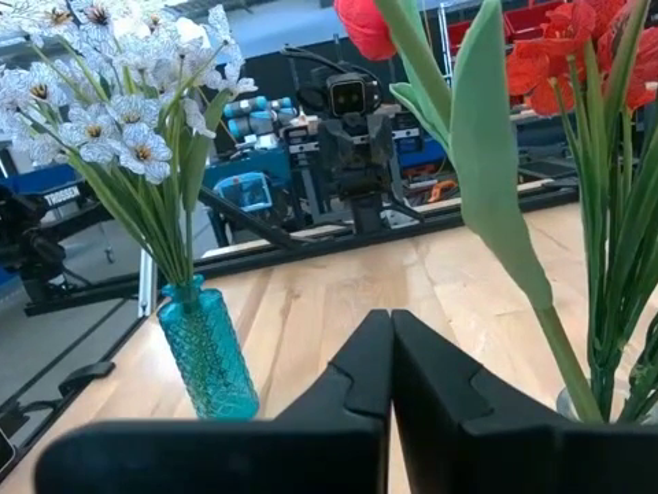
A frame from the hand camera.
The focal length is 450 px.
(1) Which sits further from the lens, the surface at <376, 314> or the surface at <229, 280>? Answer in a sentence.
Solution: The surface at <229, 280> lies farther out.
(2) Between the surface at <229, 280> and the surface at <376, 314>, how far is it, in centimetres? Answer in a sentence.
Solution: My estimate is 67.8 centimeters.
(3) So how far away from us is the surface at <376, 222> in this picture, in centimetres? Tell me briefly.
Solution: Roughly 76.4 centimeters from the viewpoint.
